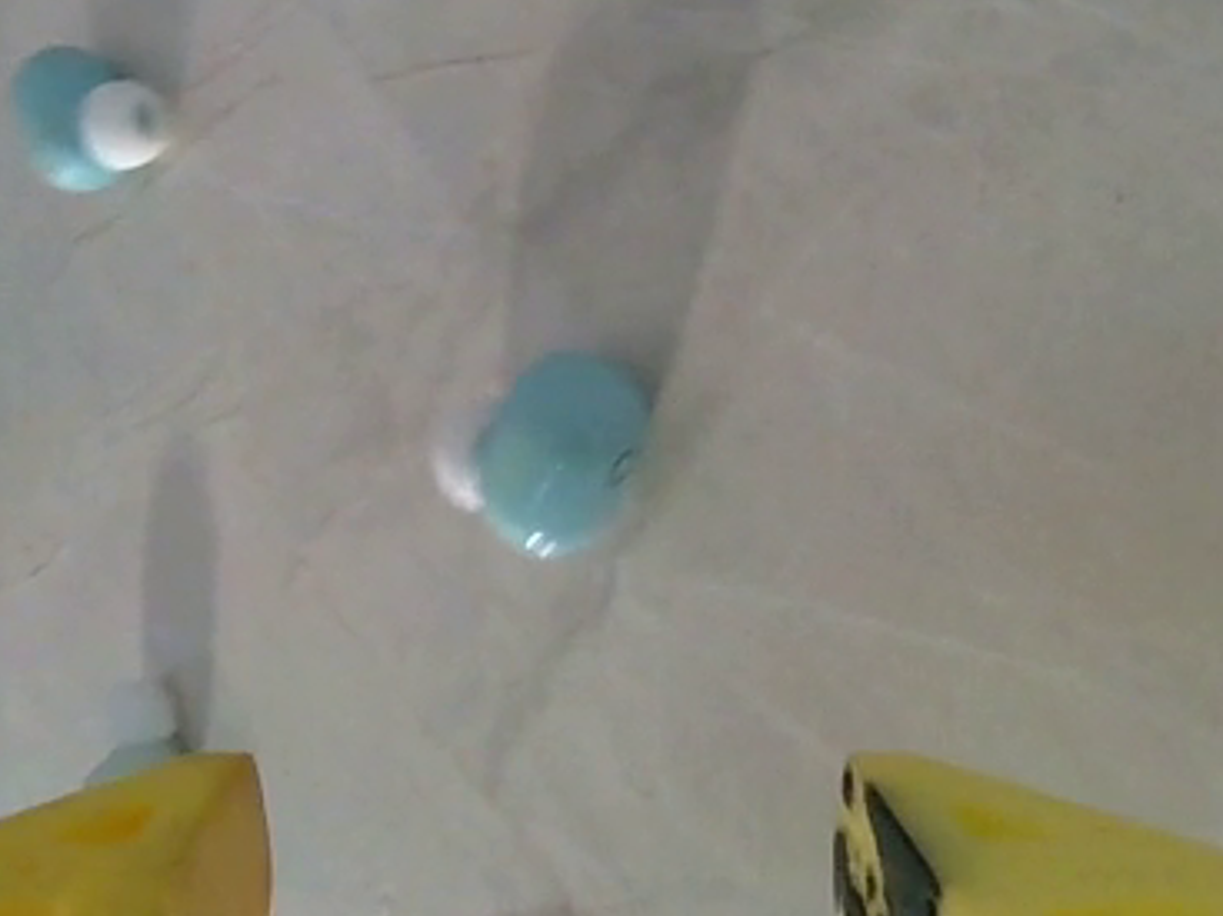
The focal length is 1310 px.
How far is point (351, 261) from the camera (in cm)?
16.5
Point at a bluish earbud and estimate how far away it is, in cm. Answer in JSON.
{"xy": [551, 454], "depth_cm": 12.9}
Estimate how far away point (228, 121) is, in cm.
17.8
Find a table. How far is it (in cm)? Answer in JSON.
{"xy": [1211, 24], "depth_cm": 9.5}
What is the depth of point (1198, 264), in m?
0.10
